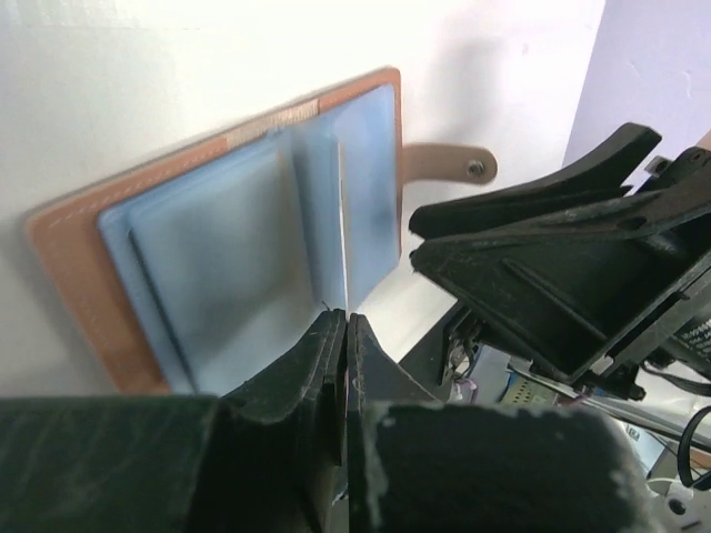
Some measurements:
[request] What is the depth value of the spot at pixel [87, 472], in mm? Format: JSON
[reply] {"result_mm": 31}
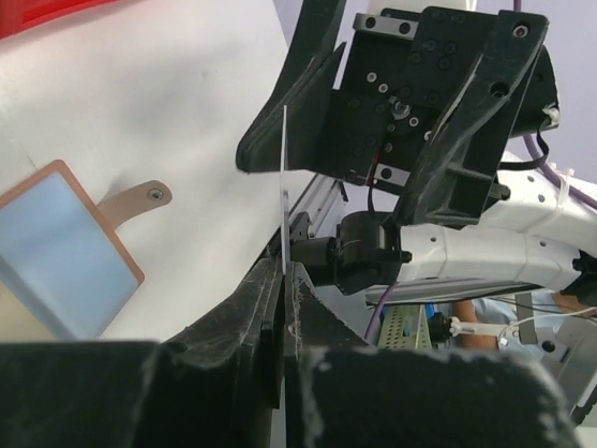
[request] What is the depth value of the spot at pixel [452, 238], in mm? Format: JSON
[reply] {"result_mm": 463}
